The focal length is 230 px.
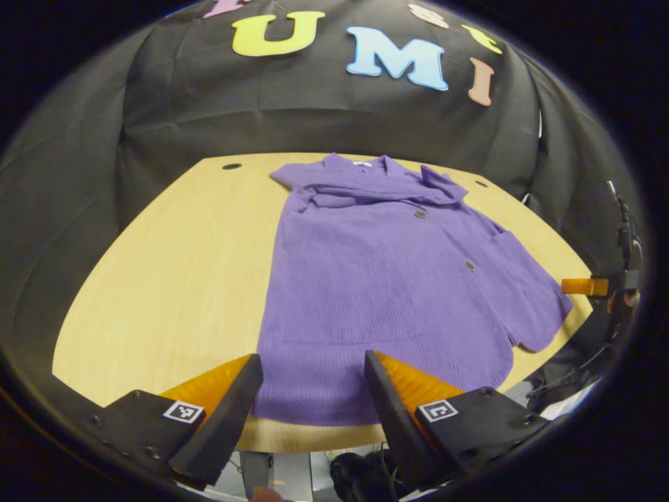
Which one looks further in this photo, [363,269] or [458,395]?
[363,269]

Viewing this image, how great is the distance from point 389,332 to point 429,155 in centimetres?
85.8

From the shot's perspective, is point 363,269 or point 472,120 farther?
point 472,120

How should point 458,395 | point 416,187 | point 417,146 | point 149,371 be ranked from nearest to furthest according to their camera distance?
point 458,395, point 149,371, point 416,187, point 417,146

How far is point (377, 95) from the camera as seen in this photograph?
0.59 meters

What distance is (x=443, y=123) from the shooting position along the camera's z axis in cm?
66.9

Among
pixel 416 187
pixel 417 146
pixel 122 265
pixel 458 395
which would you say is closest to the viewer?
pixel 458 395

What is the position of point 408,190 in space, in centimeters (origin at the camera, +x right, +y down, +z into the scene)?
(15.0, -13.8, 41.9)

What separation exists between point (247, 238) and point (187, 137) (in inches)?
28.76

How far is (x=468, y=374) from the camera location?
0.15m

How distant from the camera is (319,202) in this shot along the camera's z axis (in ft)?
1.22

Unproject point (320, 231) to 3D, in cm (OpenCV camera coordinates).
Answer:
(-1.9, -3.1, 31.5)

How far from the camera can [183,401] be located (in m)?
0.06

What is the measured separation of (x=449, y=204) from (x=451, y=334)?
1.090 feet

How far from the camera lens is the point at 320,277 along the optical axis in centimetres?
24.9

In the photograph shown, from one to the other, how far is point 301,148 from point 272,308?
0.72m

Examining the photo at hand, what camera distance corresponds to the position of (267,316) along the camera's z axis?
0.661 ft

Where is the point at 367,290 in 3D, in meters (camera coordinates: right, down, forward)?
(0.037, 0.049, 0.240)

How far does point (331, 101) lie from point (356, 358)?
0.82 meters

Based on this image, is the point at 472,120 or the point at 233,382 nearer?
the point at 233,382

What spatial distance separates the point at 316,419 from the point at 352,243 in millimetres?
240

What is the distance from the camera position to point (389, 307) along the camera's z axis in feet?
0.73

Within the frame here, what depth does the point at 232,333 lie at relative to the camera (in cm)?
18.3
